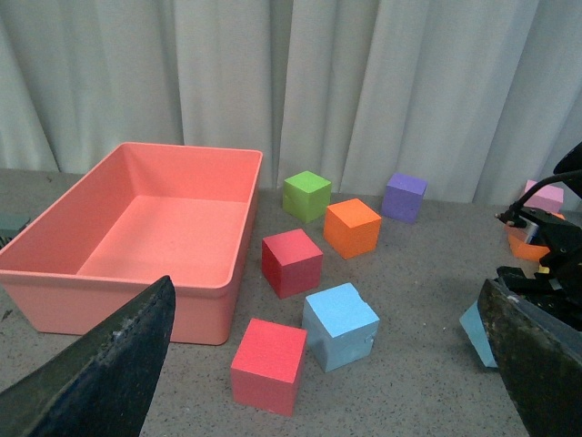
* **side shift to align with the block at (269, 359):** left 29 mm
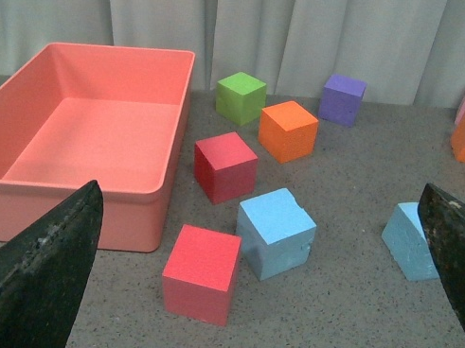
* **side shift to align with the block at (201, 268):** left 29 mm
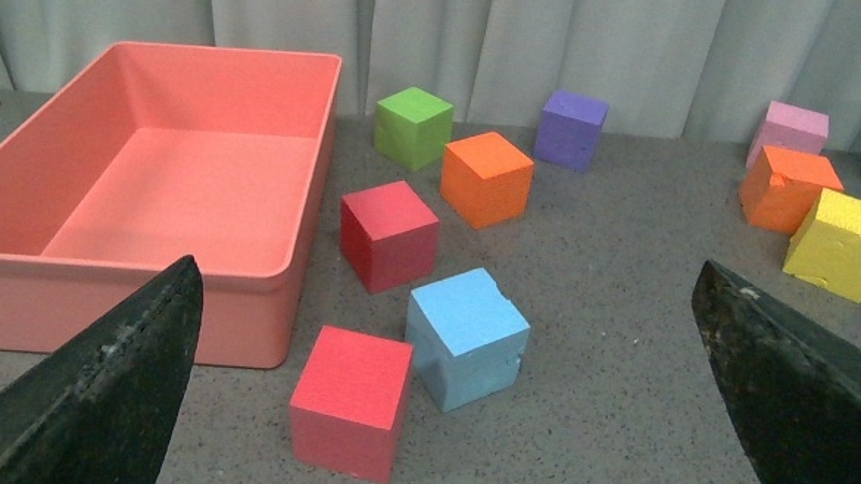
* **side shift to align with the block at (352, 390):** left 31 mm
